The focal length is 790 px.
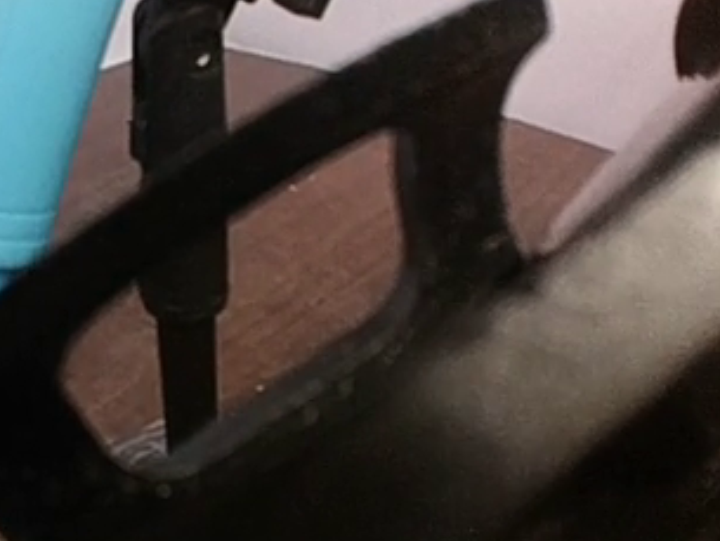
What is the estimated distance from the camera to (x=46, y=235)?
0.515 feet

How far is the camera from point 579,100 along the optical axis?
732mm

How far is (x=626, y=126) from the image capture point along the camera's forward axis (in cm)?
71.8

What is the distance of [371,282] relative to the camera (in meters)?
0.441

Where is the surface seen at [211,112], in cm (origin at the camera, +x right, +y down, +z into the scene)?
(-3.5, -3.8, 18.6)

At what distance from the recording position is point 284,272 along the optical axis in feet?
1.457

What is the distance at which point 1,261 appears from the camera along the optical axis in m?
0.149

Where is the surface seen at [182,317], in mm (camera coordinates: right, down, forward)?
(-48, 13, 212)

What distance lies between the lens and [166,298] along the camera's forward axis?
0.677ft

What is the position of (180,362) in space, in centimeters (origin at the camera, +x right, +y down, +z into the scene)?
(-5.1, 2.6, 22.2)

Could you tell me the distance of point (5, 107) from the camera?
139 mm

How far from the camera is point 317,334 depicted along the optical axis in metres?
0.393
